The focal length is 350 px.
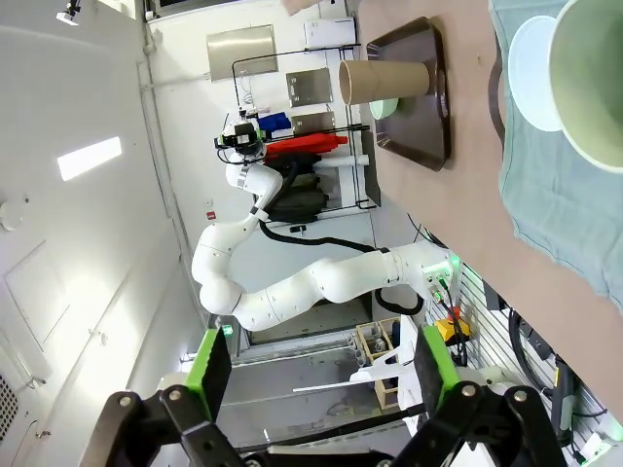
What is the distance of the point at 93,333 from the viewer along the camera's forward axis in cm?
199.5

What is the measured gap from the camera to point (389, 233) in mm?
3963

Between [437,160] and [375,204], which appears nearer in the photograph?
[437,160]

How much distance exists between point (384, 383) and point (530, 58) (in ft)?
9.912

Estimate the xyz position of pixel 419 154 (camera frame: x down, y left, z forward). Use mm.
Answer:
(-188, -220, 705)

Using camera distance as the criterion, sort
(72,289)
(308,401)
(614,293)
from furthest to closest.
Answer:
(308,401), (72,289), (614,293)

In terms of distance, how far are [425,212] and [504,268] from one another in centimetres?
29.5

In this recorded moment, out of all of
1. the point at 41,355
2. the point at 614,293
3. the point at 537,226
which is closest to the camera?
the point at 614,293

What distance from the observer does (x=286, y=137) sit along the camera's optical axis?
4155 mm

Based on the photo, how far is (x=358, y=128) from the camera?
4185 mm

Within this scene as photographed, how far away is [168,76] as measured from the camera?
3.829 m

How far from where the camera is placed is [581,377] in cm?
32.0

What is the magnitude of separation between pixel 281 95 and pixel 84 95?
2.421 metres

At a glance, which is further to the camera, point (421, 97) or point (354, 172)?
point (354, 172)

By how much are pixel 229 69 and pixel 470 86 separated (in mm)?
4127

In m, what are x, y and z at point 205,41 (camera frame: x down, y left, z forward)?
(-2.505, 1.338, 3.736)

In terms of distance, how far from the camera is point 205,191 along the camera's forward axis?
4429 millimetres

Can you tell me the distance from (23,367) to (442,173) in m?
1.893

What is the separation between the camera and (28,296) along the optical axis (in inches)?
55.32

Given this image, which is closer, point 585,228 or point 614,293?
point 614,293

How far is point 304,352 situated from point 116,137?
123.79 inches

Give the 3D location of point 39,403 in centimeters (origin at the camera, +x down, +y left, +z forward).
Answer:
(79.6, 137.0, 124.7)

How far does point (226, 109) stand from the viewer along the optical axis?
160.73 inches
